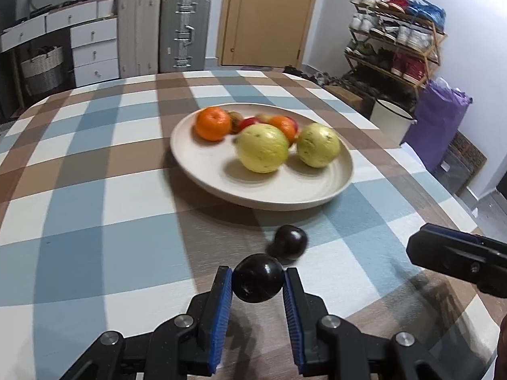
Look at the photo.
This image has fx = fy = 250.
**Question:** How wide is the orange seen at [214, 120] from the gripper's point of view? A rough figure will do.
**Answer:** The span of the orange seen at [214, 120] from edge to edge is 4 centimeters.

**Question:** Who's closer to the camera, the orange seen at [214, 120] or the dark plum seen at [258, 276]?
**Answer:** Looking at the orange seen at [214, 120] and the dark plum seen at [258, 276], the camera sits closer to the dark plum.

**Question:** the depth at the shoe rack seen at [430, 55]? A rough figure will do.
**Answer:** The distance between the lens and the shoe rack seen at [430, 55] is 109 centimeters.

